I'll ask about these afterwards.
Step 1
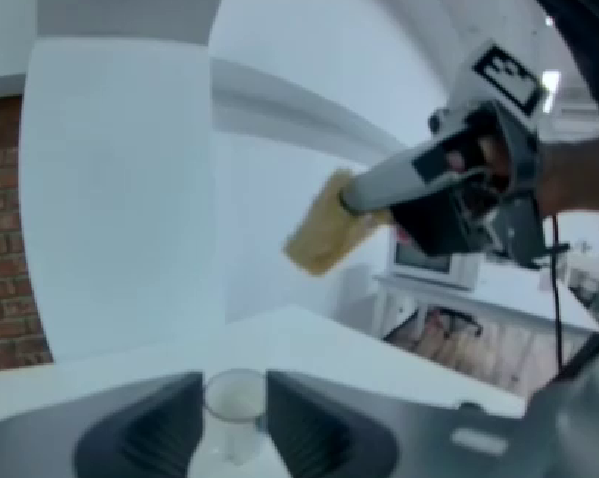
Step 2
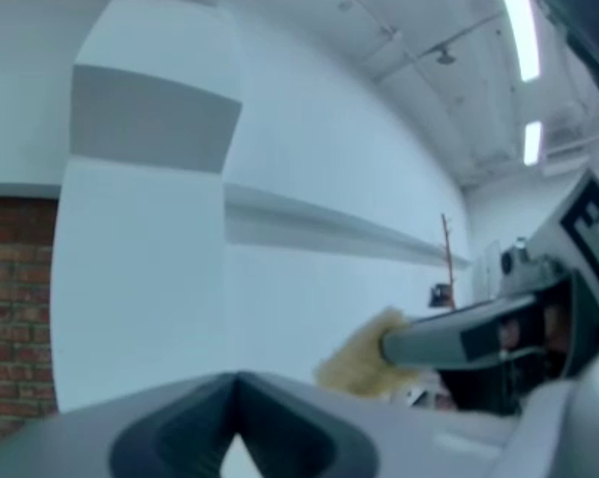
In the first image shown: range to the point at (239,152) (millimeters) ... 641
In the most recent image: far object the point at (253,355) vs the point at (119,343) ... point at (253,355)
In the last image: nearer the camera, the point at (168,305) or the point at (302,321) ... point at (168,305)
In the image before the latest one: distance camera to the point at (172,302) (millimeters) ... 423
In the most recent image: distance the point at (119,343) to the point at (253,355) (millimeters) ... 466
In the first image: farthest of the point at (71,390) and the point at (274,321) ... point at (274,321)
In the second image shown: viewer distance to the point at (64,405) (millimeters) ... 221
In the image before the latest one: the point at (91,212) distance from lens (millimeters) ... 294
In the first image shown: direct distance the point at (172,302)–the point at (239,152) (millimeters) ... 475
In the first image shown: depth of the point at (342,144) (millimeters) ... 999
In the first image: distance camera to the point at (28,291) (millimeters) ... 283
